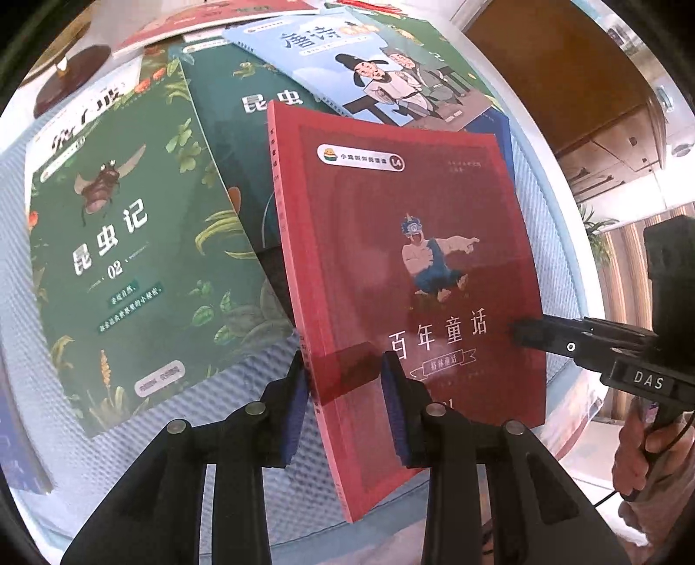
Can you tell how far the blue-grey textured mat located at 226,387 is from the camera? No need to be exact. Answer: 13 centimetres
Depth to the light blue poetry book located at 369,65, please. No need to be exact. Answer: 16 centimetres
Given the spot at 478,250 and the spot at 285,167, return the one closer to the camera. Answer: The spot at 285,167
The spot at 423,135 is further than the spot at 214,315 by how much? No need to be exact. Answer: 3 centimetres
